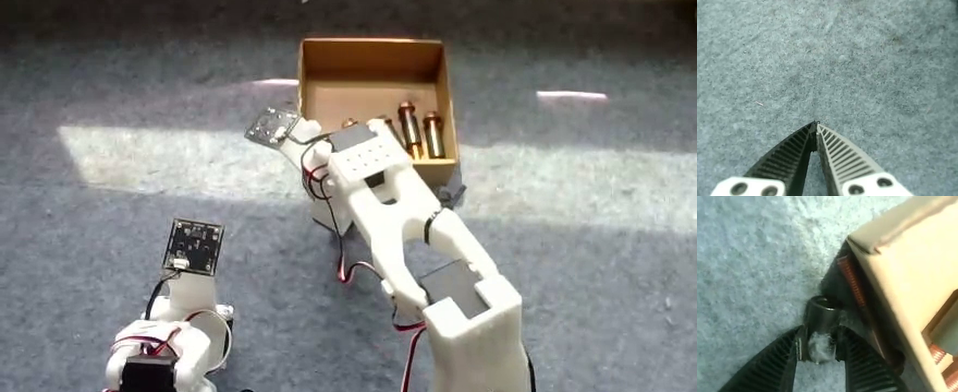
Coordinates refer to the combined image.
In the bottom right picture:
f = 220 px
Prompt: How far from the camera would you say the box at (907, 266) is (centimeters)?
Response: 11.4 centimeters.

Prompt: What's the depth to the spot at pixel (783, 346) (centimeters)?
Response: 10.6 centimeters.

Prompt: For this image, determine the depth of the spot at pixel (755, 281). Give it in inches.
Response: 4.6 inches.

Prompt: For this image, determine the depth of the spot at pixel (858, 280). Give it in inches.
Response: 4.3 inches.

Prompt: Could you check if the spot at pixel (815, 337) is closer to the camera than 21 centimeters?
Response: Yes.

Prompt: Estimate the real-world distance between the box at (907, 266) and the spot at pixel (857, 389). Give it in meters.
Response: 0.066 meters.

